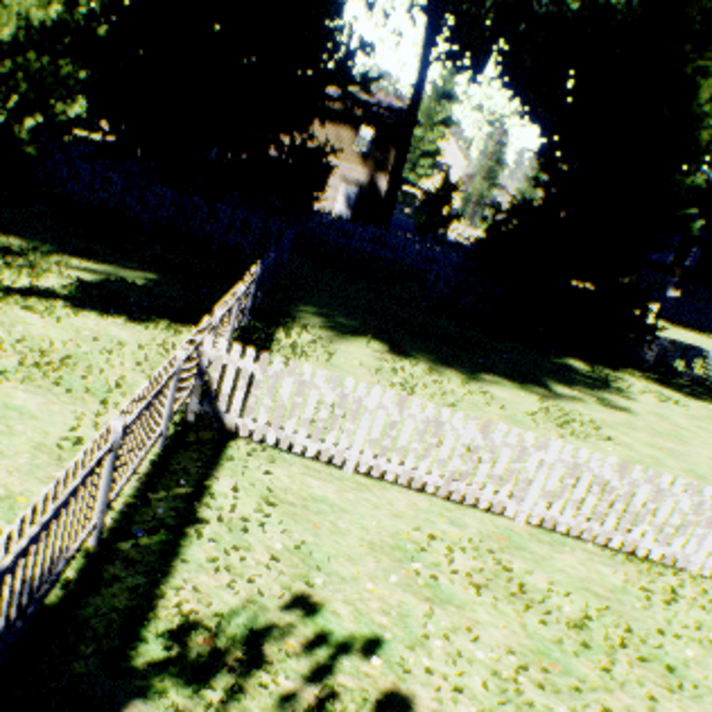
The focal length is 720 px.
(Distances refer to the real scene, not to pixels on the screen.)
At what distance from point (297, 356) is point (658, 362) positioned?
20312 millimetres

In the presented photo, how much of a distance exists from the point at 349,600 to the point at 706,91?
22425 mm

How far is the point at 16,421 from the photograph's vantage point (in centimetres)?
831

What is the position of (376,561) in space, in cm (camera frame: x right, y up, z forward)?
(20, -233, 791)

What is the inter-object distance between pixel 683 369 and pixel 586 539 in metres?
22.7

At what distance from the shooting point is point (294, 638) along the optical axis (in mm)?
6109

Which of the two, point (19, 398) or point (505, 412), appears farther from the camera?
point (505, 412)

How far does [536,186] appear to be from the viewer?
27.4 meters

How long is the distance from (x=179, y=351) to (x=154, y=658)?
4.10 meters

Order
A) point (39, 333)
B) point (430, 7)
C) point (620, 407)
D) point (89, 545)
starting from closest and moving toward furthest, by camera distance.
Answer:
point (89, 545)
point (39, 333)
point (620, 407)
point (430, 7)

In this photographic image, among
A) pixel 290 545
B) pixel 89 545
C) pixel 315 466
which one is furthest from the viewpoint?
pixel 315 466

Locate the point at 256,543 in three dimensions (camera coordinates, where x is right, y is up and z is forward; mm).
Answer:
(-1083, -2028, 7432)

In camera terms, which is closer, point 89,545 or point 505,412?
point 89,545

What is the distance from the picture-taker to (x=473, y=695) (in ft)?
20.3

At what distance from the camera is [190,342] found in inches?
369

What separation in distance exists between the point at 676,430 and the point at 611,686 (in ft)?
45.3

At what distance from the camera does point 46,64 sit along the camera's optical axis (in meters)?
10.7

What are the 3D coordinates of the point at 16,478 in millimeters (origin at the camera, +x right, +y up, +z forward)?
(-3565, -1291, 7104)

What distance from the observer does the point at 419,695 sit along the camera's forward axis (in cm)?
594

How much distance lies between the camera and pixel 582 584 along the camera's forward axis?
9057mm

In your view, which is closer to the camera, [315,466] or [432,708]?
[432,708]

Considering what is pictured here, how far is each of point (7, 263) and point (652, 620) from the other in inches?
527

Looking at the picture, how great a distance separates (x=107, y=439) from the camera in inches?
239
